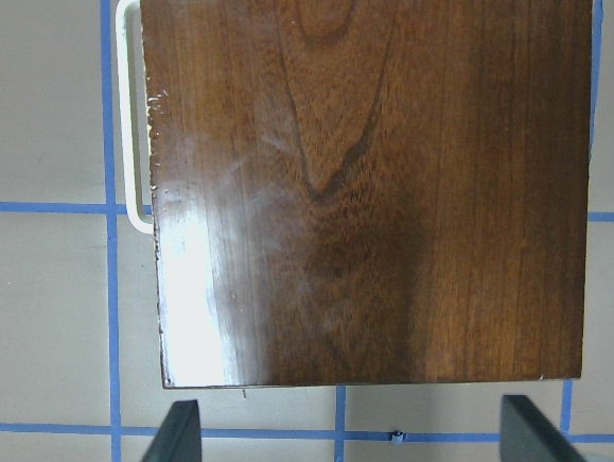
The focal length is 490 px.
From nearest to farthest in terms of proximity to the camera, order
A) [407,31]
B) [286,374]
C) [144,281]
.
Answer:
[407,31] < [286,374] < [144,281]

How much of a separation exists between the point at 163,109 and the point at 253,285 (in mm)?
116

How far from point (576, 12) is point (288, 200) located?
0.645 feet

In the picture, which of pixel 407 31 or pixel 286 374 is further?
pixel 286 374

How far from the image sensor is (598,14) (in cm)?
48.2

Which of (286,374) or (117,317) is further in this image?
(117,317)

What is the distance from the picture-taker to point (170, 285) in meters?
0.296

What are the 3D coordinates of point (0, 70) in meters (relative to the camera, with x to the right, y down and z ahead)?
(-0.308, -0.161, 0.494)

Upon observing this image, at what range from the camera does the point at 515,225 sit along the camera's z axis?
0.292 meters

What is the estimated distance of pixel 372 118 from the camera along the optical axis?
28.7cm

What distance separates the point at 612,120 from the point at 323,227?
0.377 meters

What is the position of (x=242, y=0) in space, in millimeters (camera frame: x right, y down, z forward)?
(-37, -131, 280)

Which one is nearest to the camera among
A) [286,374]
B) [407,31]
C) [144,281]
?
[407,31]

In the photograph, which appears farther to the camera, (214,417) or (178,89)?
(214,417)

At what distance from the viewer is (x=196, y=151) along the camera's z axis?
289 millimetres

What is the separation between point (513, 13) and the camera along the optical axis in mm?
280

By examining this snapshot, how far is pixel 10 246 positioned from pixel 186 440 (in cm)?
47.3

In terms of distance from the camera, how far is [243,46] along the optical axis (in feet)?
0.928

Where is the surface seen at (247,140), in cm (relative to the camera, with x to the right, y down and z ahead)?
(-3.5, -5.3, 28.8)

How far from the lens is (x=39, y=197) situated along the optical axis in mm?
506

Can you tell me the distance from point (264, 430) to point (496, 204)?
36.6 centimetres

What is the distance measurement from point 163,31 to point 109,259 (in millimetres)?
297

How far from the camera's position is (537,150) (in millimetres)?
288
